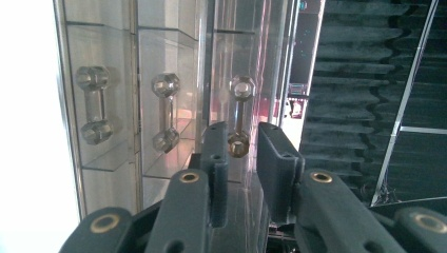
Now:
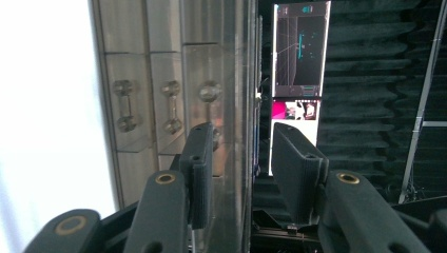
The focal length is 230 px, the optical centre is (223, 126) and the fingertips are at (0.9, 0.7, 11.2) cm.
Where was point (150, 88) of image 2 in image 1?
[135, 80]
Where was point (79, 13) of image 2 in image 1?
out of view
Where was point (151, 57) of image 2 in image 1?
[139, 35]
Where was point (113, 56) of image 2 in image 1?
[80, 28]
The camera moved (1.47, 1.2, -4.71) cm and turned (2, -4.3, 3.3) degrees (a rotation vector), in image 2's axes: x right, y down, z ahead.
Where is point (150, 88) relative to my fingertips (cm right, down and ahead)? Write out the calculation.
Same point in image 1: (135, 80)
Lens distortion: small
Without the rotation = (135, 80) rotated by (-2, 4.3, -3.3) degrees = (153, 94)
Disparity in y = 94 − 88 = 6 px, too small to triangulate
Depth by eye ≈ 14.8 cm
Right of the camera = (x − centre x) × depth / focal length = (150 − 223) × 14.8 / 230 = -4.7 cm
Down from the camera = (y − centre y) × depth / focal length = (88 − 126) × 14.8 / 230 = -2.4 cm
Offset = (right, down, depth) − fingertips = (-4.7, -2.4, 14.8) − (0.9, 0.7, 11.2) = (-5.6, -3.1, 3.6) cm
Between the fingers? no
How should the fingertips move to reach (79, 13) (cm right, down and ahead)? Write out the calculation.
Same point in image 1: out of view, so can't triangulate
Depth by eye ≈ 12.1 cm
Right of the camera = (x − centre x) × depth / focal length = (79 − 223) × 12.1 / 230 = -7.6 cm
Down from the camera = (y − centre y) × depth / focal length = (13 − 126) × 12.1 / 230 = -5.9 cm
Offset = (right, down, depth) − fingertips = (-7.6, -5.9, 12.1) − (0.9, 0.7, 11.2) = (-8.5, -6.6, 0.9) cm
Between the fingers? no
